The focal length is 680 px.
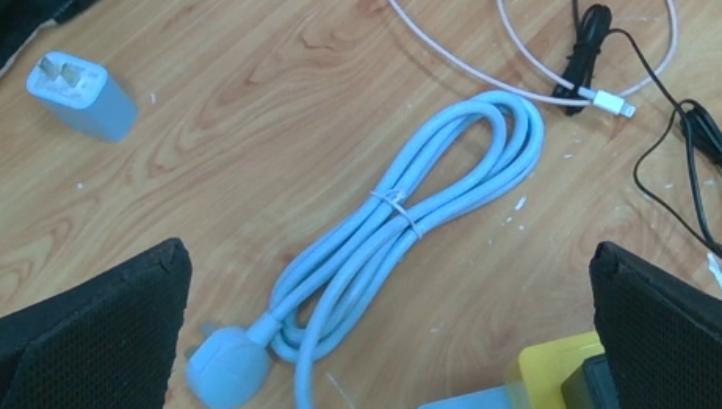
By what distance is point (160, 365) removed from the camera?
13.5 centimetres

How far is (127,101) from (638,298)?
1.089 ft

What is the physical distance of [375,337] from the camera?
1.114 ft

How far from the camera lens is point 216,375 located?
312 millimetres

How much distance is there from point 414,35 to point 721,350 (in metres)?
0.331

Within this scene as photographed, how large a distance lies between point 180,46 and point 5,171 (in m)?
0.122

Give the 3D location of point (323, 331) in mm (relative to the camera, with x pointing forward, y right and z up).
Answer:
(317, -17, -58)

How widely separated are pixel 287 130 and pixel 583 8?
18.9 centimetres

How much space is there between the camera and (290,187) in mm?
371

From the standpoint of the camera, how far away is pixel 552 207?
1.158 feet

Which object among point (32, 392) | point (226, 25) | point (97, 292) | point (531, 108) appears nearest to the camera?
point (32, 392)

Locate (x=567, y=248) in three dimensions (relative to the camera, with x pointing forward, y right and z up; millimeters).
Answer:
(345, 106, -22)

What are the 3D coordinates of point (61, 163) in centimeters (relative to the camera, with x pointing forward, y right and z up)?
(38.8, -16.9, 2.3)

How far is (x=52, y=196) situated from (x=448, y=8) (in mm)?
252

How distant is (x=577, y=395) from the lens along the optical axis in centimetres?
21.6

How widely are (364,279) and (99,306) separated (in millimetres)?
220

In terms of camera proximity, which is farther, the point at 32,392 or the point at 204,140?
the point at 204,140

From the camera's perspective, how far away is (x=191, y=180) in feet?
1.238

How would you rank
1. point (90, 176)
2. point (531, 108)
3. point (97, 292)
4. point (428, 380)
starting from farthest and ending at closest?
point (90, 176), point (531, 108), point (428, 380), point (97, 292)

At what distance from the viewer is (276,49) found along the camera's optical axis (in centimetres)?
40.1

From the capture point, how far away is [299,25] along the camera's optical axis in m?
0.405

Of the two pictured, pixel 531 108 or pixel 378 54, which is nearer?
pixel 531 108

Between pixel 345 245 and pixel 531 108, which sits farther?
pixel 531 108
